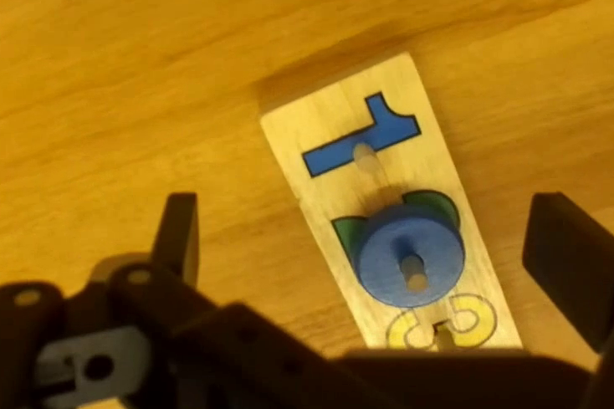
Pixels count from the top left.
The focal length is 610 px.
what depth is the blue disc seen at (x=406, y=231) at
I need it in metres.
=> 0.211 metres, roughly.
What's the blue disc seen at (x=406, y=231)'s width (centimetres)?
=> Roughly 3.7 centimetres.
